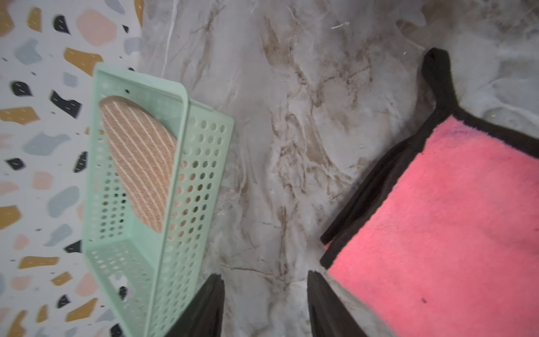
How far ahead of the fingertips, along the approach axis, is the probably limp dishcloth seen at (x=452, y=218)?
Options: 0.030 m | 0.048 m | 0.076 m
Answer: 0.048 m
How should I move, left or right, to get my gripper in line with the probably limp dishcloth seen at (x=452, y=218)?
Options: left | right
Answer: right
